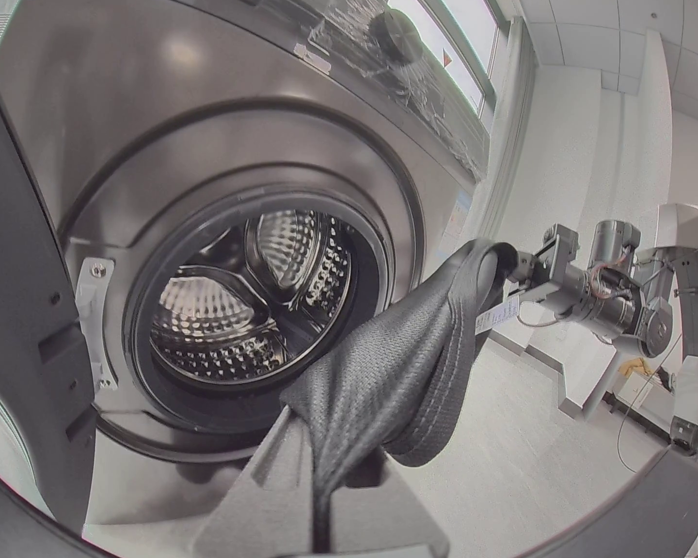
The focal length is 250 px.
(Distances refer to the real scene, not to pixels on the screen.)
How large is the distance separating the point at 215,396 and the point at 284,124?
352mm

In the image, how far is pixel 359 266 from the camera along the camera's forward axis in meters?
0.355

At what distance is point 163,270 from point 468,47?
7.106 ft

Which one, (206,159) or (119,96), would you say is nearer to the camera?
(119,96)

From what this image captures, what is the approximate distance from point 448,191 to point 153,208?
0.363 meters

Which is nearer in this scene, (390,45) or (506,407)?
(390,45)

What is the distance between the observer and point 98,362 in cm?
14.7

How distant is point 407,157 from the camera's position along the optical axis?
269 millimetres

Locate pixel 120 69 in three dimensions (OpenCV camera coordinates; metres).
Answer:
(-0.133, -0.126, 0.081)

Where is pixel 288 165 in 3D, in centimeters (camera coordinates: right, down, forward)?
(-4.9, -9.5, 19.5)

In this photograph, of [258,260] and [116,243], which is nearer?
[116,243]

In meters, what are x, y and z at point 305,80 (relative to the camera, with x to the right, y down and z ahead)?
(-0.030, -0.155, 0.160)

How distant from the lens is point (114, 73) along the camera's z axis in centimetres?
8.0

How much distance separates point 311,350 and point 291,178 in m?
0.311

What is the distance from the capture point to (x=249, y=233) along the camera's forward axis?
0.475m

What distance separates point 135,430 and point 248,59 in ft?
1.229

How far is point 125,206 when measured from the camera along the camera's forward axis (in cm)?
12.7

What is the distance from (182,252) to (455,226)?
400 millimetres

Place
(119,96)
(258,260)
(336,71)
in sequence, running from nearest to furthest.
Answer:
(119,96) → (336,71) → (258,260)

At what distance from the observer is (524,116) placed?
174.5 cm

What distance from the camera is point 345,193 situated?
245mm

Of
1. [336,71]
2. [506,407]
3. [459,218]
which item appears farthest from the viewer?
[506,407]

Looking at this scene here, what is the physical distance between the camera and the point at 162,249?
0.503 ft
